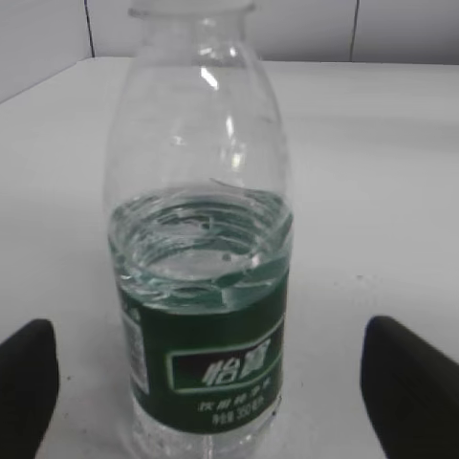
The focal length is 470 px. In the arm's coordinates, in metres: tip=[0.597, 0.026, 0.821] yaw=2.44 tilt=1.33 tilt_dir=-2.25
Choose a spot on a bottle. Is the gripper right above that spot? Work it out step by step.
Bottle: at (205, 288)
Spot straight below the gripper: below the image
Offset right in the image ≈ -0.001 m
Offset up in the image ≈ 0.014 m
Image right, in the arm's axes = (cos(yaw), sin(yaw)) = (cos(2.44), sin(2.44)) = (-0.764, 0.645)
Image up, in the arm's axes = (-sin(yaw), cos(yaw)) = (-0.645, -0.764)
Move = offset right × image right + offset up × image up = -0.001 × (-0.764, 0.645) + 0.014 × (-0.645, -0.764) = (-0.008, -0.011) m
Goal = tip + move = (0.597, 0.026) + (-0.008, -0.011) = (0.589, 0.015) m
Distance to move = √((-0.008)² + (-0.011)²) = 0.014 m
Lined up (within 0.02 m)? 0.014 < 0.02, so yes
